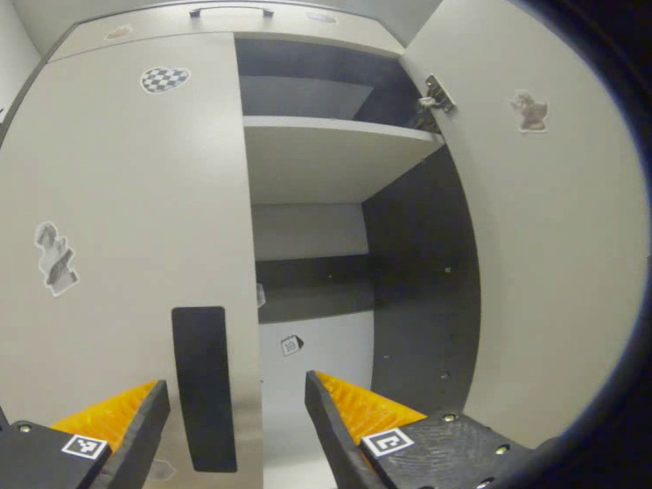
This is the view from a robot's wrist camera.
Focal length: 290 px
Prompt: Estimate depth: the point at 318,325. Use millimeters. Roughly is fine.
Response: ~505 millimeters

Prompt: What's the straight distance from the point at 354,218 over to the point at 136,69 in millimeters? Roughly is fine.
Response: ~472 millimeters

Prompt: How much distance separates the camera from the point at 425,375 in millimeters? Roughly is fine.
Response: ~379 millimeters

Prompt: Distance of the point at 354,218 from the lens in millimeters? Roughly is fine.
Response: ~566 millimeters

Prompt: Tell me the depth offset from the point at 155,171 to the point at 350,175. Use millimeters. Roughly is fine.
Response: ~222 millimeters

